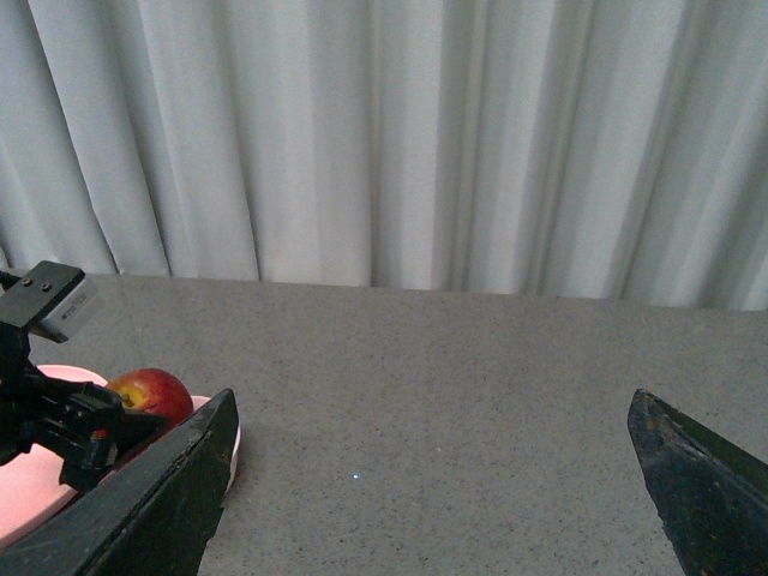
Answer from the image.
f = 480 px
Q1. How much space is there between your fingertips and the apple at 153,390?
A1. 13.0 in

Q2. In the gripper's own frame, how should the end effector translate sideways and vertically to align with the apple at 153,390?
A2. 7.4 in left, 7.1 in down

